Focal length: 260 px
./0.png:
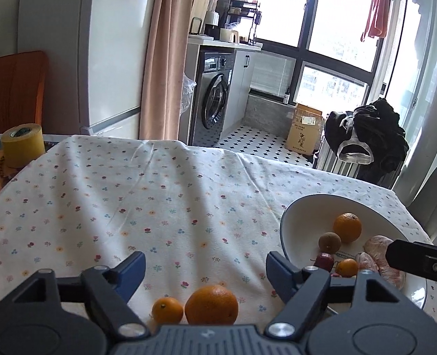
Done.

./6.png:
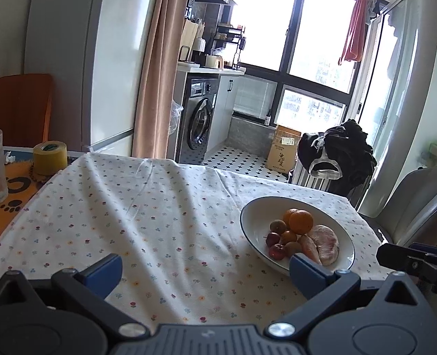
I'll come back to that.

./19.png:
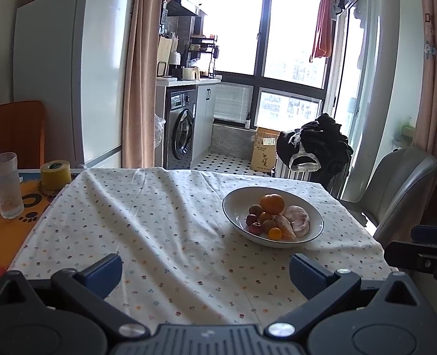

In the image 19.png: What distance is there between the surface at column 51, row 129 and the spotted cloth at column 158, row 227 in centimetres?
Roughly 91.0 cm
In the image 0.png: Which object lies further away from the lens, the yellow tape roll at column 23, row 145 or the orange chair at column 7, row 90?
The orange chair
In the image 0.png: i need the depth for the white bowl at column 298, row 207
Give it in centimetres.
Roughly 29.4 cm
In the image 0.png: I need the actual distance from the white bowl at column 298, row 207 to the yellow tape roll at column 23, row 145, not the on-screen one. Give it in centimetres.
Roughly 41.4 cm
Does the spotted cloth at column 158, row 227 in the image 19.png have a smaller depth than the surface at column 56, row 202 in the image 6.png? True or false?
False
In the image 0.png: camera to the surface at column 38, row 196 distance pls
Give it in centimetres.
Roughly 27.0 cm
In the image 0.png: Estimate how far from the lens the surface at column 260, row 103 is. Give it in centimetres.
Roughly 266.7 cm
